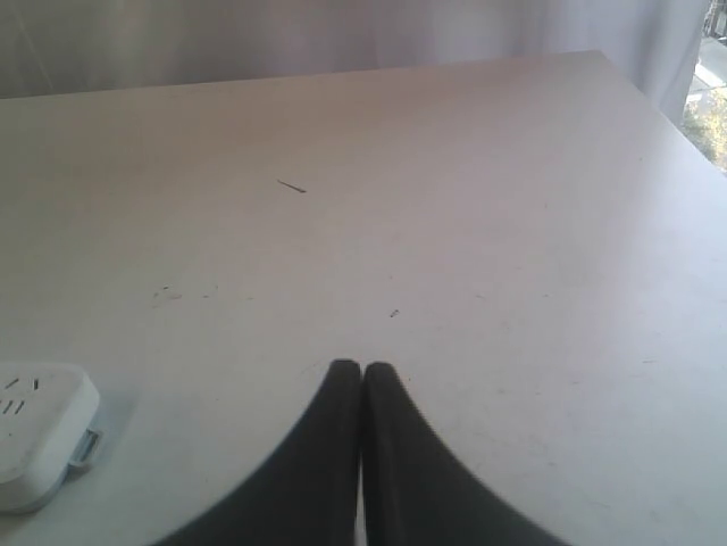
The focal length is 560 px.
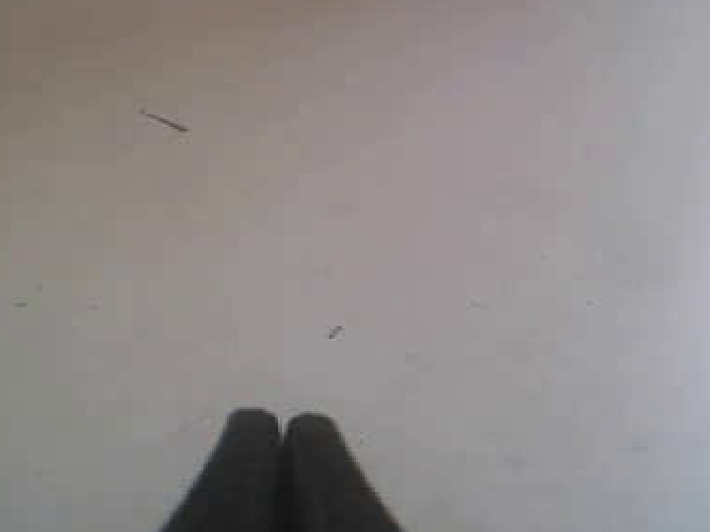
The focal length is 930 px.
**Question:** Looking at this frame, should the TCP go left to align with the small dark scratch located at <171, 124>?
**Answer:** yes

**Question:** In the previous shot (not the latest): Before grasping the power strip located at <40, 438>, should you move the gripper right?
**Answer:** no

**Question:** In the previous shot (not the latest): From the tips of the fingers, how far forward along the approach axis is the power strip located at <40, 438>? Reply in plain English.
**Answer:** For the fingertips to be even with the power strip located at <40, 438>, the arm must advance 0.101 m.

